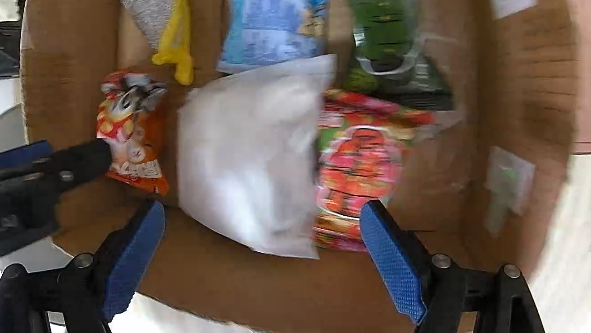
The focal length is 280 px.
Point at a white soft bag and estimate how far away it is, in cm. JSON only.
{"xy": [254, 154], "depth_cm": 14.5}
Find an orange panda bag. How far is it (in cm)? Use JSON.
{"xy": [133, 128], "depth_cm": 18.5}
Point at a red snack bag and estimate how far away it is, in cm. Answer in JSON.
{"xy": [357, 164], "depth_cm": 14.5}
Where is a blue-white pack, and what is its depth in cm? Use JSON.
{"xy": [268, 5], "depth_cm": 15.7}
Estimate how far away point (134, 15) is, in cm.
18.3
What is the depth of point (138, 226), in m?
0.086
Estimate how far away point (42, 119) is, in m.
0.162
